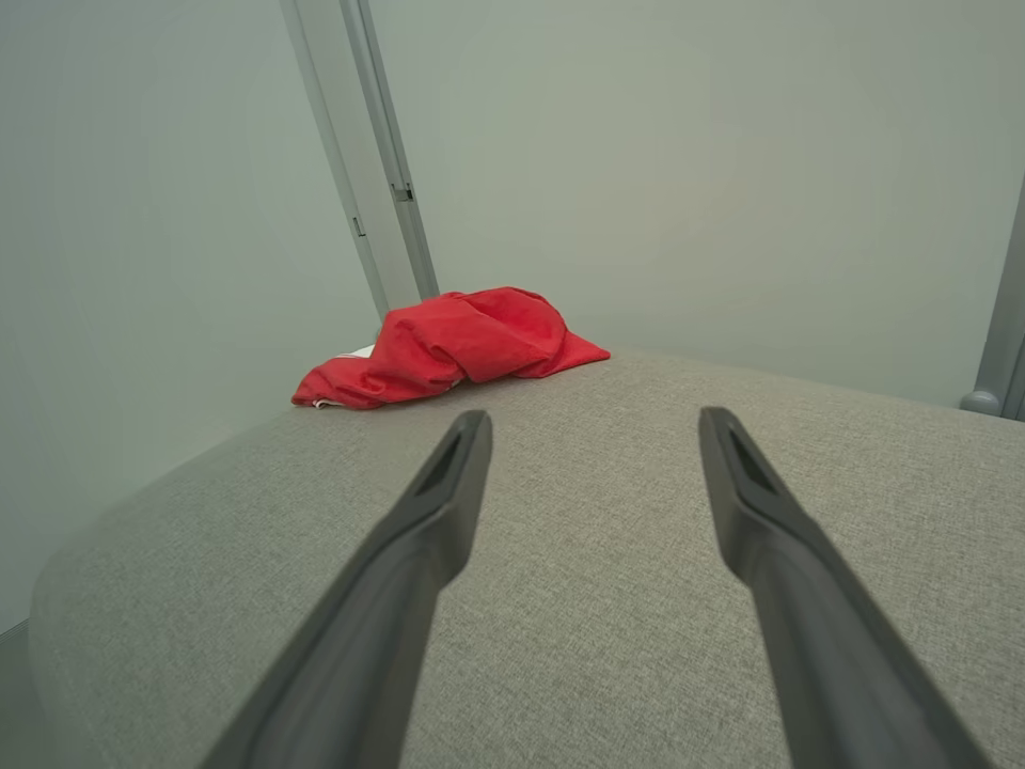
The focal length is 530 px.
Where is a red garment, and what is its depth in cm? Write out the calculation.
Position in the image: (484, 334)
Endpoints: (436, 298), (452, 385)
Size in the image = √((452 - 436)² + (385 - 298)²) = 88 px
Actual size ≈ 7.8 cm
Depth = focal length × actual size / size in the image = 530 × 7.8 / 88 = 47.0 cm
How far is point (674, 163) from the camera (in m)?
0.66
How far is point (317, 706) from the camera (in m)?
0.06
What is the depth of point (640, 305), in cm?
79.1
